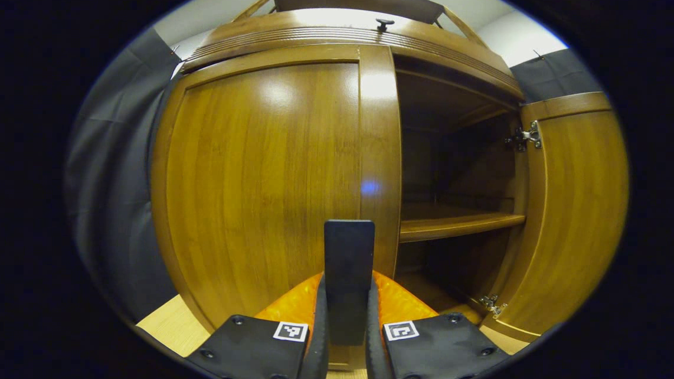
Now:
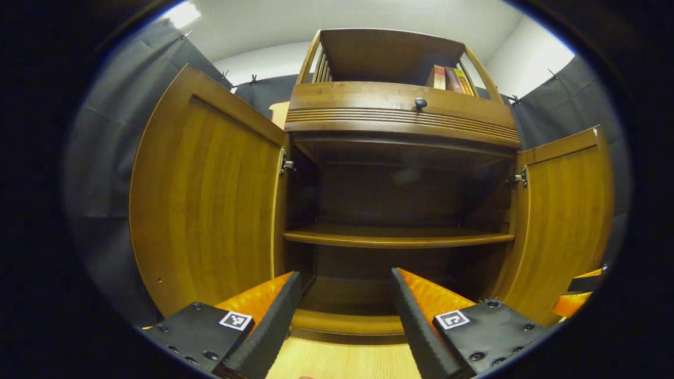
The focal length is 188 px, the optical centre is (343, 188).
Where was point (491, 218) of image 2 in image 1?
[486, 191]
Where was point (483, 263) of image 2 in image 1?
[477, 255]
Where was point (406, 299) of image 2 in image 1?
on the gripper
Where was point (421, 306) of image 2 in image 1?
on the gripper
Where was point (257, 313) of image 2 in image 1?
on the gripper
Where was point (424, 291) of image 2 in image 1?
on the gripper
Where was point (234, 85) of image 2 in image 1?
[183, 57]
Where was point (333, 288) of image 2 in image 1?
hidden
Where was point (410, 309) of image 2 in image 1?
on the gripper
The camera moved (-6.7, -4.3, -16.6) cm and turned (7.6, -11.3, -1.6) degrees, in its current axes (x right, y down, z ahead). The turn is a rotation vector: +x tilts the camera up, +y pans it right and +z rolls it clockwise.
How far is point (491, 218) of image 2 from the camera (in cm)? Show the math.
Match in image 1: (486, 191)
Lens distortion: too large to triangulate
Depth ≈ 42.7 cm
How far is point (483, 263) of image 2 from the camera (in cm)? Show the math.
Match in image 1: (477, 255)
Lens distortion: too large to triangulate
Depth ≈ 42.0 cm
